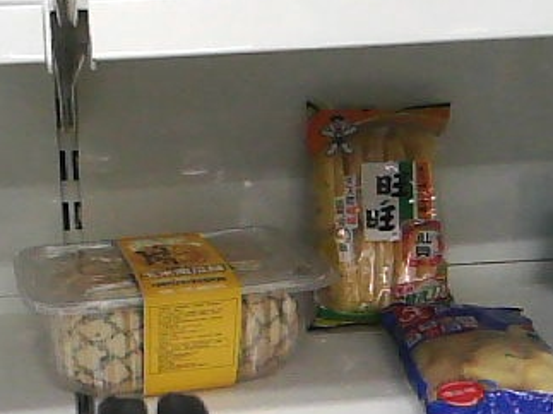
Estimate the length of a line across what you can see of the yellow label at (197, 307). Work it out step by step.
True size ≈ 7.1 cm
Opposite edges: (143, 317), (239, 300)
Size in pixels = sqrt((239 - 143)^2 + (317 - 300)^2) = 97 px
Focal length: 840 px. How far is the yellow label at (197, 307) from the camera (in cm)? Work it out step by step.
Depth = focal length * true size / size in pixels = 840 * 7.1 / 97 = 61.5 cm
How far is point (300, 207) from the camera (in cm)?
82.3
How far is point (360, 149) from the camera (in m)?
0.762
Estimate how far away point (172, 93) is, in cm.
78.0
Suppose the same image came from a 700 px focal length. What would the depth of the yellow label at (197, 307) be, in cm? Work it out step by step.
Depth = focal length * true size / size in pixels = 700 * 7.1 / 97 = 51.2 cm
